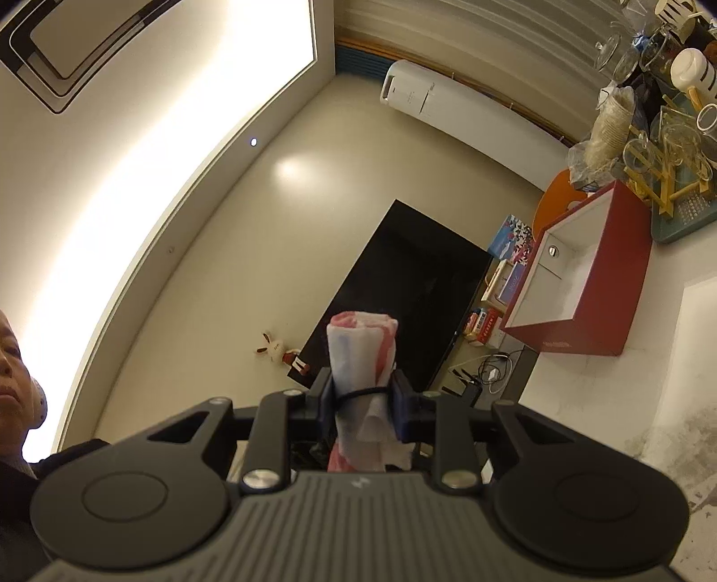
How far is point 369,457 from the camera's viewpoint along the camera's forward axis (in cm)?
12.9

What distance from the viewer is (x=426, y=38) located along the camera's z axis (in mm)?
1772

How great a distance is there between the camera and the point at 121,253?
155.8 cm

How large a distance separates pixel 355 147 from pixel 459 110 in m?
0.78

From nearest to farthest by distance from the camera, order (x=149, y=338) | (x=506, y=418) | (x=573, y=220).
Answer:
1. (x=506, y=418)
2. (x=573, y=220)
3. (x=149, y=338)

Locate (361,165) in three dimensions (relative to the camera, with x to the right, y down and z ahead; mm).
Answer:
(-5, -992, 2138)

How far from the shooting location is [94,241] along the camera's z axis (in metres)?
1.33

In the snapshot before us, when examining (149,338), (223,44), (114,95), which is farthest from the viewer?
(149,338)

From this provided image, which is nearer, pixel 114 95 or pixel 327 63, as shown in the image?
pixel 114 95

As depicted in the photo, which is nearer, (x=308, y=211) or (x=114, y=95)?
(x=114, y=95)

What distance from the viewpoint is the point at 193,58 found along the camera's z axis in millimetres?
1246

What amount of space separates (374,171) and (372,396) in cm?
223.0

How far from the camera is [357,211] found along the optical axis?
206.8 centimetres

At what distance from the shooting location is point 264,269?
2.00 metres

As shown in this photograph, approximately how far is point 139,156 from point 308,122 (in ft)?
4.36

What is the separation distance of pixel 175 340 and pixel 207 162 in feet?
3.75

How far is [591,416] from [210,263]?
214.0 centimetres

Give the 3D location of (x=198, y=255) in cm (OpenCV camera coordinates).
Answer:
(-108.8, -37.0, 201.6)

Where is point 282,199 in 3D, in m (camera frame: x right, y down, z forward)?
(-0.528, -0.741, 2.093)

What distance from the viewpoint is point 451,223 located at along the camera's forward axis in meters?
2.05

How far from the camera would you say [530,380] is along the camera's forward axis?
58.6cm

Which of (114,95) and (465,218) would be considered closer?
(114,95)

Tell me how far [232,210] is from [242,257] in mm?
372
